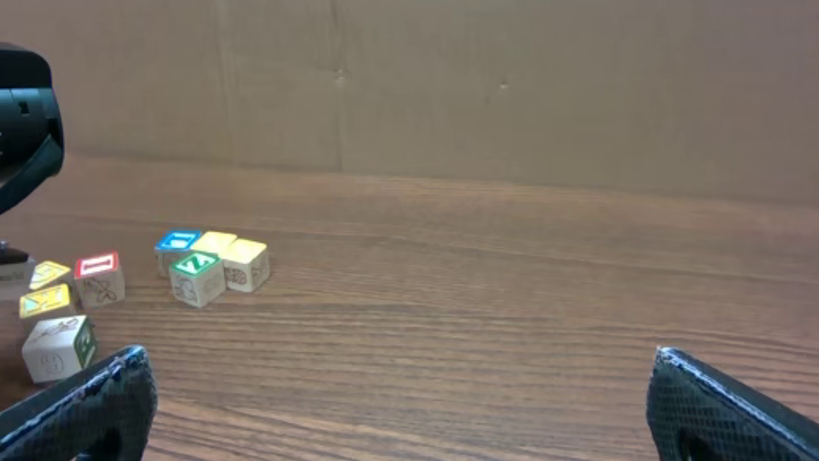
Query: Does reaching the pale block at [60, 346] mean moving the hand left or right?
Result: Horizontally, the pale block at [60, 346] is offset from the gripper to the left.
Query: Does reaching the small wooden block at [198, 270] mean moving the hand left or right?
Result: Horizontally, the small wooden block at [198, 270] is offset from the gripper to the left.
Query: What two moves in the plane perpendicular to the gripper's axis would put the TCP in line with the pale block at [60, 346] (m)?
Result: In the gripper's own frame, pointing the fingers straight at the pale block at [60, 346] calls for a shift of 0.217 metres left and 0.157 metres down.
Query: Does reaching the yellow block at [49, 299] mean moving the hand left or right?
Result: Horizontally, the yellow block at [49, 299] is offset from the gripper to the left.
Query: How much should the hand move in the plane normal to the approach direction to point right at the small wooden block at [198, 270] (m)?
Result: The alignment correction needed for the small wooden block at [198, 270] in gripper coordinates is 0.158 metres left and 0.153 metres down.
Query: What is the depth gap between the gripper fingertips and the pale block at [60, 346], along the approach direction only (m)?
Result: For the fingertips to be even with the pale block at [60, 346], the arm must advance 0.180 metres.
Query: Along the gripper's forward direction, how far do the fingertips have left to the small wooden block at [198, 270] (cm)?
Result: The remaining forward travel before the fingers are even with the small wooden block at [198, 270] is 26.2 centimetres.
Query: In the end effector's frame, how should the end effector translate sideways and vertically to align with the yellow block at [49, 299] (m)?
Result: To line the gripper up with the yellow block at [49, 299] in its own frame, it should move 0.253 metres left and 0.154 metres down.
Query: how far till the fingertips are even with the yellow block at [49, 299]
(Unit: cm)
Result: The yellow block at [49, 299] lies ahead of the gripper tips, along the gripper axis, by 22.6 centimetres.
